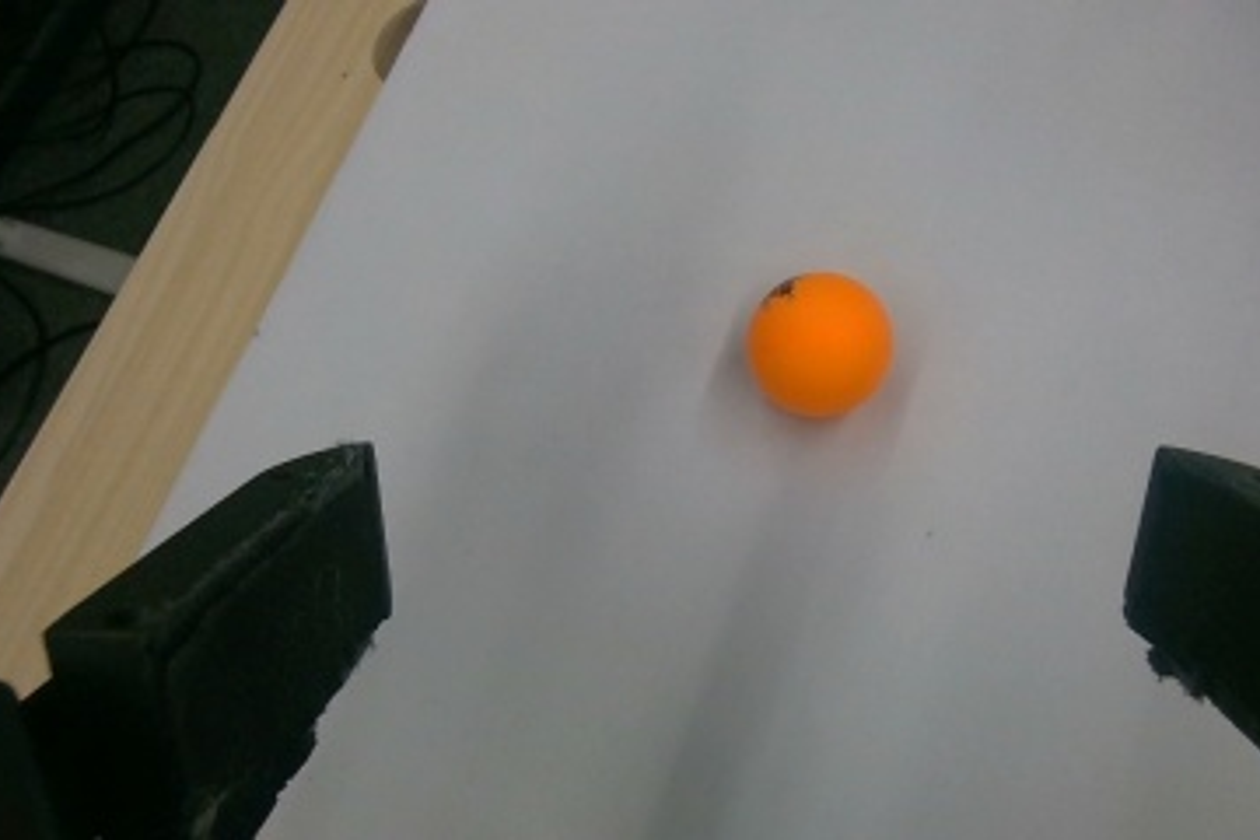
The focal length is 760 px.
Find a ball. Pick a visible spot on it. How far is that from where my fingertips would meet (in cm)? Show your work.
Where the fingertips would meet: at (754, 470), depth ≈ 11.4 cm
Ball: at (824, 344), depth ≈ 19.8 cm
Ahead = object depth - fingertip depth = 19.8 - 11.4 = 8.4 cm
Right of the fingertips ≈ 2.5 cm
Down from the fingertips ≈ -2.7 cm
Straight-line distance = sqrt(ahead^2 + right^2 + down^2) = sqrt(8.4^2 + 2.5^2 + (-2.7)^2) = 9.2 cm
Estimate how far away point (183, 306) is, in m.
0.32
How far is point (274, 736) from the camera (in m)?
0.07
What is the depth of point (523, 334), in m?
0.26
